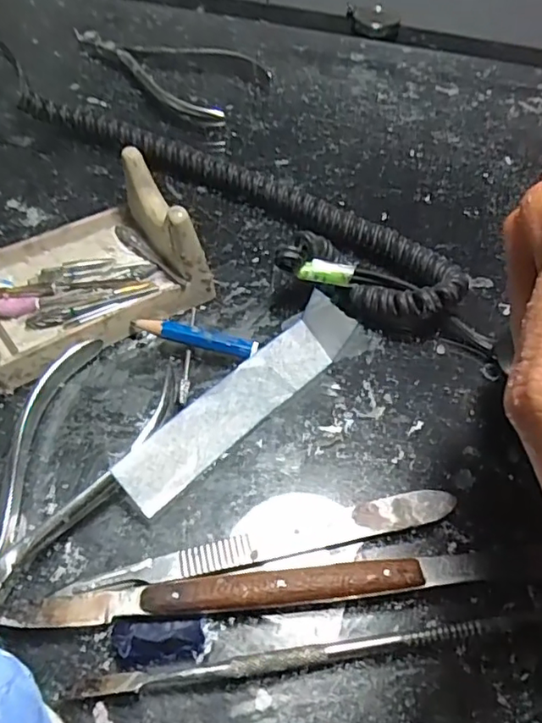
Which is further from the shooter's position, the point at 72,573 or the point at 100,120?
the point at 100,120

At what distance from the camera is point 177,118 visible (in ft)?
1.04

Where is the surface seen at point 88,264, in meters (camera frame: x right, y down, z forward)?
(-0.077, -0.041, 0.242)

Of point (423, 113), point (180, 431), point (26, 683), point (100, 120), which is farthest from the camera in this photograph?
point (423, 113)

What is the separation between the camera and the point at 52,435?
20.8 centimetres

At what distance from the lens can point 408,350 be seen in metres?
0.24

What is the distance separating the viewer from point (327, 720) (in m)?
0.16

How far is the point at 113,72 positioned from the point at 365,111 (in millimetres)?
152

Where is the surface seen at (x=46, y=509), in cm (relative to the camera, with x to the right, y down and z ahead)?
(-7.4, 4.9, 19.0)

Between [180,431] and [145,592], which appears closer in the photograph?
[145,592]

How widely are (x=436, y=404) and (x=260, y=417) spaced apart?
69mm

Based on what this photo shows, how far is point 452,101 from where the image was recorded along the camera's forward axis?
0.34 meters

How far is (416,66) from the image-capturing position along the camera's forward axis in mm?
370

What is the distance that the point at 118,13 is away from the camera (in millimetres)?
397

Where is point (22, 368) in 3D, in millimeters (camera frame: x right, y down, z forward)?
(-92, 3, 213)

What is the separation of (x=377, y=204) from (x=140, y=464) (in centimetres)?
17.9

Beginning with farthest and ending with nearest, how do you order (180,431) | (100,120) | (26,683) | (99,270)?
1. (100,120)
2. (99,270)
3. (180,431)
4. (26,683)

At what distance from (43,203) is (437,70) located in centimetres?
25.7

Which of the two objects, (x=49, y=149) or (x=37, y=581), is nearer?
(x=37, y=581)

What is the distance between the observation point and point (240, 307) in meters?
0.25

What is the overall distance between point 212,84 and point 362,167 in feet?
0.38

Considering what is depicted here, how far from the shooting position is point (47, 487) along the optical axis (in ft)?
0.64

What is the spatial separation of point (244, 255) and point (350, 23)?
0.763 ft
